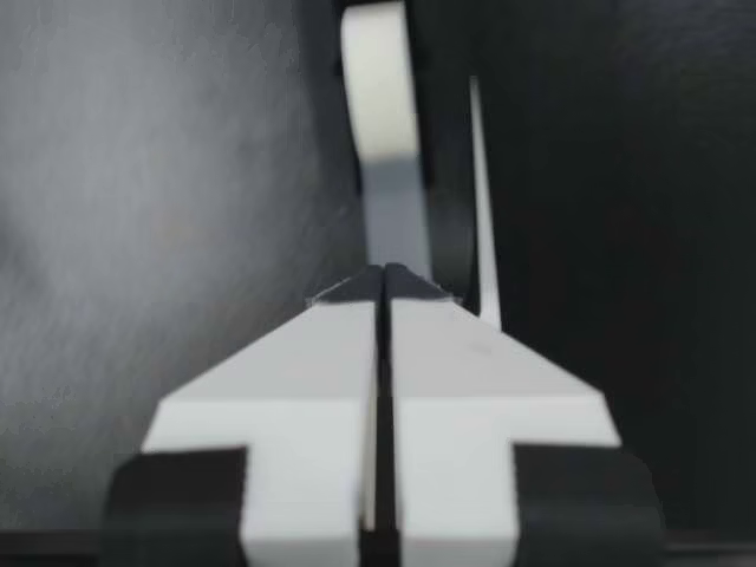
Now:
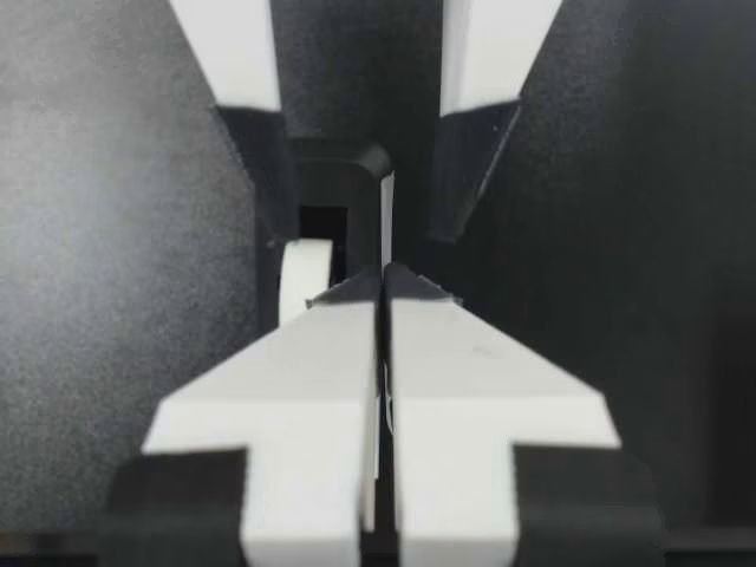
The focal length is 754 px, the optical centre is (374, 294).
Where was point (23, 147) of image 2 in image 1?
out of view
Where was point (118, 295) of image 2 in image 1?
[152, 148]
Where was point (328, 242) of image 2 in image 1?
[398, 10]
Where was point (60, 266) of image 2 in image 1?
[82, 122]
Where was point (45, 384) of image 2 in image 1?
[82, 269]
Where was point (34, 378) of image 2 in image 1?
[69, 263]
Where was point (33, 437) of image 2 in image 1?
[77, 336]
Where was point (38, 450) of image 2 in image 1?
[84, 351]
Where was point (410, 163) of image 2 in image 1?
out of view
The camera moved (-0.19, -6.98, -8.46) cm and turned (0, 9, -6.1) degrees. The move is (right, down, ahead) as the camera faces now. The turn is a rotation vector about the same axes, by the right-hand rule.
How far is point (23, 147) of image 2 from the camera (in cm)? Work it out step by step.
Same point in image 1: out of view, so can't triangulate
Depth by eye ≈ 36.0 cm
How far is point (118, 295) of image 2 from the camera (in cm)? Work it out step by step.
Same point in image 1: (152, 148)
Lens distortion: small
Corrected for the turn = (152, 148) rotated by (0, -9, 6.1) degrees = (34, 109)
Parallax in y = 109 - 295 = -186 px
Pixels from centre = 109 - 294 = -185 px
Depth = (focal length * move down - pixels from centre * move ahead) / parallax = (754 * (-6.98) - (-185) * (-8.46)) / (-186) = (-5262.92 - 1565.1) / (-186) = -6828.02 / (-186) = 36.7 cm
